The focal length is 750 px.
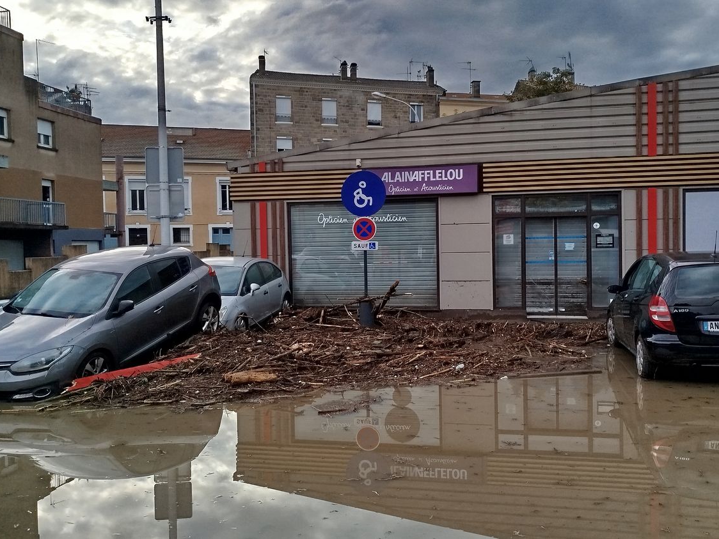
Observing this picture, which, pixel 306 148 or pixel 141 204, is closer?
pixel 306 148

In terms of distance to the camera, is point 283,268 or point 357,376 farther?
point 283,268

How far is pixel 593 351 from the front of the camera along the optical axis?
35.4 feet

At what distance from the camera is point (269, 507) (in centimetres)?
482

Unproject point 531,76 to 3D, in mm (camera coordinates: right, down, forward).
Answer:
(7536, -8476, 32549)

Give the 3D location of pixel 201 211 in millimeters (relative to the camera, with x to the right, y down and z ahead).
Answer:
(-10951, -3988, 52019)

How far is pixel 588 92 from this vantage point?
14.0 metres

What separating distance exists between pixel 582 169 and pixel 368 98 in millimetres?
40537

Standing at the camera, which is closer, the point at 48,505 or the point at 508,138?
the point at 48,505

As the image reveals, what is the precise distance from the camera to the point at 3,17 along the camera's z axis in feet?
116

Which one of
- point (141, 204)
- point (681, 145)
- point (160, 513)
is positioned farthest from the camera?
point (141, 204)

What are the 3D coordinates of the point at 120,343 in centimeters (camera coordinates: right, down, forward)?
(-285, 88, 900)

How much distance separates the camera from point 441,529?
4410mm

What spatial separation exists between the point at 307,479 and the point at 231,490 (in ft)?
1.80

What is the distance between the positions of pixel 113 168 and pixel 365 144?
39943 millimetres

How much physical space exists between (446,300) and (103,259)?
22.6 ft

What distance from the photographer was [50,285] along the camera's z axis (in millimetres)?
9600

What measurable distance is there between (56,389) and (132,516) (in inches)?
153

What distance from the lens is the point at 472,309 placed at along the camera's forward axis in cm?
1454

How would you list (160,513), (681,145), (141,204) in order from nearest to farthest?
(160,513) < (681,145) < (141,204)

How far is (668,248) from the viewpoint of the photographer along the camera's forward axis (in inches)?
549

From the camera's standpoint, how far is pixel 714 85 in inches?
536

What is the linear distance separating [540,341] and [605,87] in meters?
5.65
